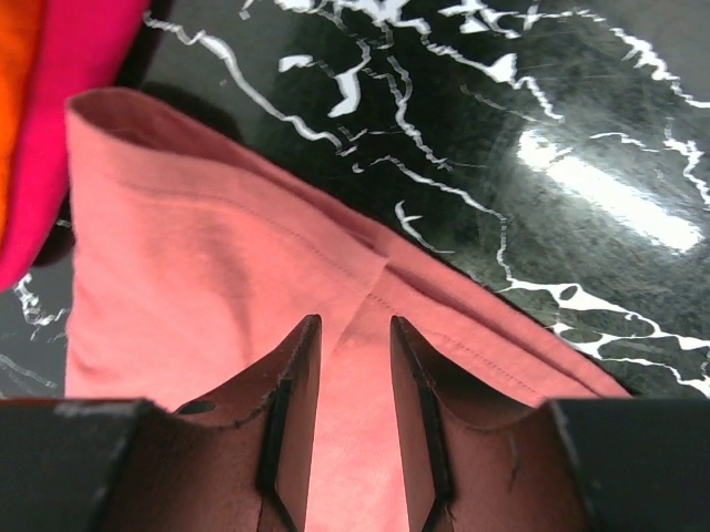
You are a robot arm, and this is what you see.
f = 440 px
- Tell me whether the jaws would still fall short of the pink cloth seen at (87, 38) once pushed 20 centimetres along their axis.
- no
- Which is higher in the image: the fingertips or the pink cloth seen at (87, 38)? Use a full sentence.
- The pink cloth seen at (87, 38) is higher in the image.
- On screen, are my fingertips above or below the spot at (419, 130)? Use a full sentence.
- In the picture, the fingertips are below the spot at (419, 130).
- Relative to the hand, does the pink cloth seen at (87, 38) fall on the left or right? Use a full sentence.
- Compared with the jaws, the pink cloth seen at (87, 38) is off to the left.
